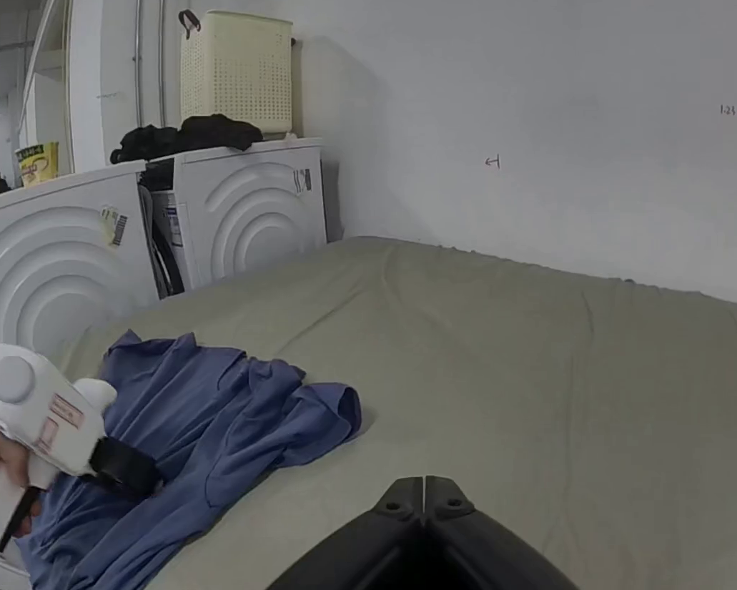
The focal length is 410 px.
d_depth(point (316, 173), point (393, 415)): 93.0 centimetres.
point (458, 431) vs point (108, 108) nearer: Point (458, 431).
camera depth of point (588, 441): 37.9 centimetres.
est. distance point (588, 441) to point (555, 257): 81.2 centimetres.
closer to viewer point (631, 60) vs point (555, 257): Point (631, 60).
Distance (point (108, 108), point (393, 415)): 187.2 centimetres.
